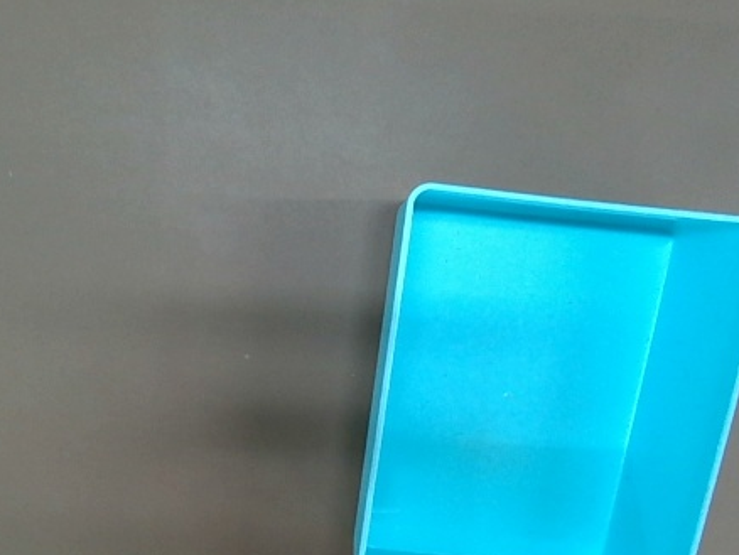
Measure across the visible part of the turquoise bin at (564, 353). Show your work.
Physical size ~ 24.2 cm
Edges: (373, 397), (724, 444)
Apparent size = sqrt((724 - 373)**2 + (444 - 397)**2) = 354 px
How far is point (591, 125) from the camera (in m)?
0.495
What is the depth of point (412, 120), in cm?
49.6
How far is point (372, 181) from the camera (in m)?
0.506
